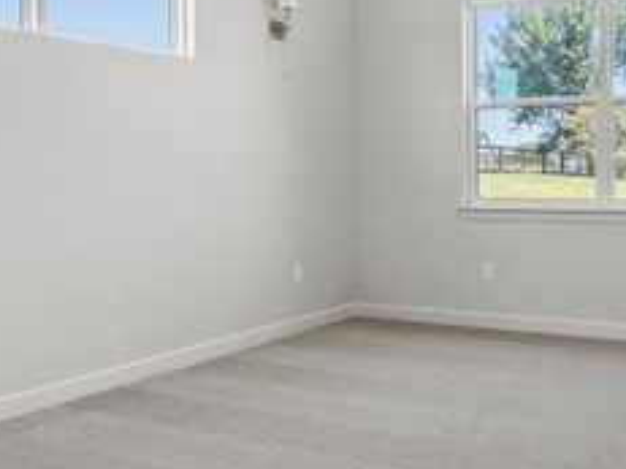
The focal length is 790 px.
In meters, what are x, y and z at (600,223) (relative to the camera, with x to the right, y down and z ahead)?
(1.84, -0.07, 4.79)

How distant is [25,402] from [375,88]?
305 centimetres

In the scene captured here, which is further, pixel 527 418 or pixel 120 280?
pixel 120 280

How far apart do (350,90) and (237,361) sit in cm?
220

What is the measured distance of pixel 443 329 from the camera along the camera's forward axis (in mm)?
5401

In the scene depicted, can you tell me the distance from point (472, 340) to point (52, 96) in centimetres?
275

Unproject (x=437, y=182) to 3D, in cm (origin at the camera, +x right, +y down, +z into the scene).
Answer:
(90, -37, 552)

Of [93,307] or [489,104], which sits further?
[489,104]

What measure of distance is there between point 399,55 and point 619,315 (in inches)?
95.0

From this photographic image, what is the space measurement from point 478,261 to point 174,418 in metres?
2.40

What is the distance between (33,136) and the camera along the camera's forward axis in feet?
13.3

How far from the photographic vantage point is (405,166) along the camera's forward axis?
5690 millimetres

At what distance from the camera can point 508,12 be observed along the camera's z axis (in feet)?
17.0

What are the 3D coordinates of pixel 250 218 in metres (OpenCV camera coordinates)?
(-0.34, -0.11, 5.19)

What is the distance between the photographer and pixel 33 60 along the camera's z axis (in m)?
4.03

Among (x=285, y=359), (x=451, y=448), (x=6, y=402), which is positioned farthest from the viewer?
(x=285, y=359)

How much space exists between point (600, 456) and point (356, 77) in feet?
12.1

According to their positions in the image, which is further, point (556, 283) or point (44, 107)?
point (556, 283)

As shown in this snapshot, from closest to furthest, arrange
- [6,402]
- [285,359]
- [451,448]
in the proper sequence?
[451,448] < [6,402] < [285,359]

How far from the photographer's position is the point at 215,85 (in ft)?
16.1

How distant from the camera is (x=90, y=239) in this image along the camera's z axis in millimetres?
4322

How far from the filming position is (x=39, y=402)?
4134 millimetres

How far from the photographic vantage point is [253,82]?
514cm
